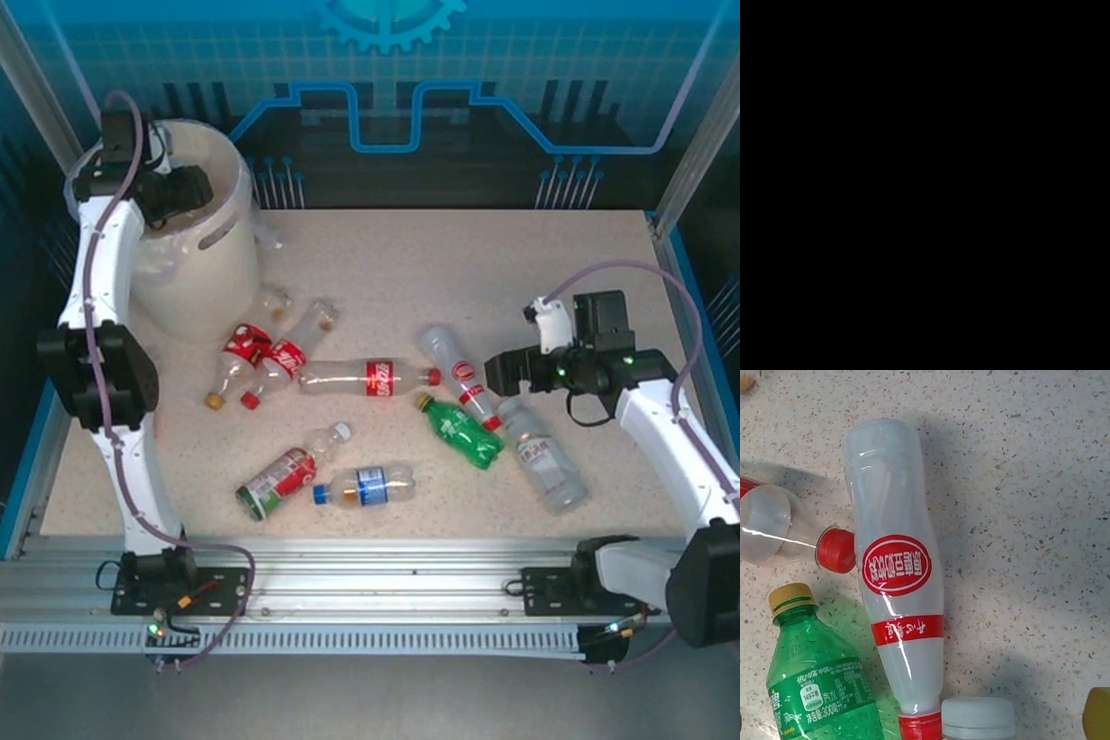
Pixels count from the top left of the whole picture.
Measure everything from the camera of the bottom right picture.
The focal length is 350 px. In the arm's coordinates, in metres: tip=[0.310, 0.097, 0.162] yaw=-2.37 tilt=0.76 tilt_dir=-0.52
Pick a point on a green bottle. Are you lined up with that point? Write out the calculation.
Green bottle: pixel (832, 717)
Going straight down, the gripper lands at: (967, 685)
Offset right in the image ≈ -0.071 m
Offset up in the image ≈ -0.015 m
Image right, in the arm's axes = (cos(yaw), sin(yaw)) = (cos(-2.37), sin(-2.37)) = (-0.717, -0.697)
Image up, in the arm's axes = (-sin(yaw), cos(yaw)) = (0.697, -0.717)
Move = offset right × image right + offset up × image up = -0.071 × (-0.717, -0.697) + (-0.015) × (0.697, -0.717) = (0.040, 0.060) m
Target = tip + move = (0.310, 0.097) + (0.040, 0.060) = (0.350, 0.157) m
Length of the move = √(0.040² + 0.060²) = 0.072 m
Lined up (within 0.02 m)? 0.072 ≥ 0.02, so no
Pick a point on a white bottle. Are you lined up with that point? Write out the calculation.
White bottle: pixel (895, 590)
Going straight down, the gripper lands at: (967, 685)
Offset right in the image ≈ -0.034 m
Offset up in the image ≈ 0.055 m
Image right, in the arm's axes = (cos(yaw), sin(yaw)) = (cos(-2.37), sin(-2.37)) = (-0.717, -0.697)
Image up, in the arm's axes = (-sin(yaw), cos(yaw)) = (0.697, -0.717)
Move = offset right × image right + offset up × image up = -0.034 × (-0.717, -0.697) + 0.055 × (0.697, -0.717) = (0.063, -0.016) m
Target = tip + move = (0.310, 0.097) + (0.063, -0.016) = (0.373, 0.081) m
Length of the move = √(0.063² + (-0.016)²) = 0.065 m
Lined up (within 0.02 m)? 0.065 ≥ 0.02, so no
